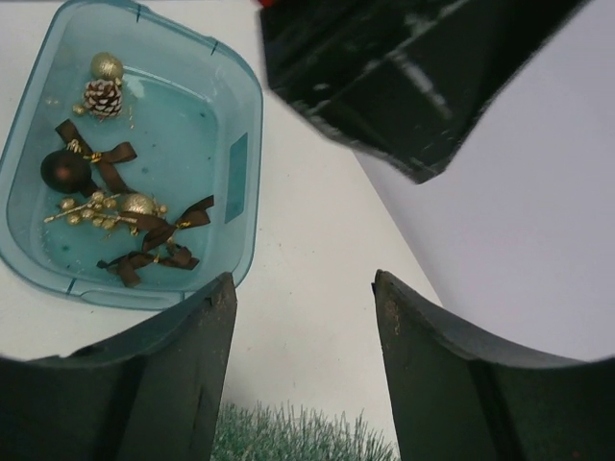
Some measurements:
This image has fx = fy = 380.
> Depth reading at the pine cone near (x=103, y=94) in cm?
45 centimeters
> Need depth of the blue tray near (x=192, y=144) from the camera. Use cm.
54 centimeters
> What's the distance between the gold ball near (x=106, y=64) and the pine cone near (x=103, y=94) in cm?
5 centimeters
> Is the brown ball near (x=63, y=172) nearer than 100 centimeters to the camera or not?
yes
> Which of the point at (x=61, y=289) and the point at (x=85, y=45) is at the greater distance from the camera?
the point at (x=85, y=45)
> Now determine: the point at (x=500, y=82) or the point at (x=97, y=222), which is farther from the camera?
the point at (x=97, y=222)
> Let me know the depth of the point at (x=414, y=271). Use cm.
71 centimeters
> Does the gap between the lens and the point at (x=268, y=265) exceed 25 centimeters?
yes
